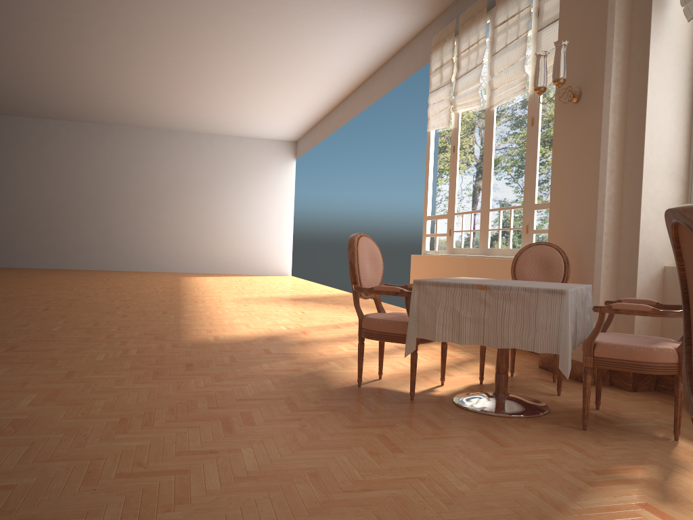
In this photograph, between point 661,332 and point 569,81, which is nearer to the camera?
point 661,332

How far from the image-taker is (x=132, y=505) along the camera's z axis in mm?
1857

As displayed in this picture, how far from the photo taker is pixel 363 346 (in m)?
3.59

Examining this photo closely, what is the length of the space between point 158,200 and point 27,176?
3381mm

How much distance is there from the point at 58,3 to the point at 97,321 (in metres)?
4.85

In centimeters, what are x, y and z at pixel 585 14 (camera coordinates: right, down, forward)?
(163, -173, 410)

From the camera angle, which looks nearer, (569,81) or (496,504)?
(496,504)

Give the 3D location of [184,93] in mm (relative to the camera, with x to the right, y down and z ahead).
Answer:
(-3423, -3677, 12674)

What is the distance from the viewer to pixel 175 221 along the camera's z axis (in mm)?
17011

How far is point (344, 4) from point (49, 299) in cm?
550

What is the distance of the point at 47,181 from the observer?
16107 millimetres

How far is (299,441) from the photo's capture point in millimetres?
2534

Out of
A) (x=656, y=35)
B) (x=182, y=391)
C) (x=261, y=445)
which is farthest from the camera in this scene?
(x=656, y=35)

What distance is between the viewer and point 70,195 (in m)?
16.3

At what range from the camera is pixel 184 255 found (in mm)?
17118

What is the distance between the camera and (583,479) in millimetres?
2232

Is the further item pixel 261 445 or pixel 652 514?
pixel 261 445

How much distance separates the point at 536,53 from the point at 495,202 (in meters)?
2.20

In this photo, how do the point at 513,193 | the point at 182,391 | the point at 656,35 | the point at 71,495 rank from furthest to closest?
the point at 513,193 > the point at 656,35 > the point at 182,391 > the point at 71,495

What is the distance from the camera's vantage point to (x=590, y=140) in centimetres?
400

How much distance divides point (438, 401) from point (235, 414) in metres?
1.13

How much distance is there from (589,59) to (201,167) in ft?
47.3

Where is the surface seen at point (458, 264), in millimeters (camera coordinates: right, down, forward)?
(1237, -32, 6627)
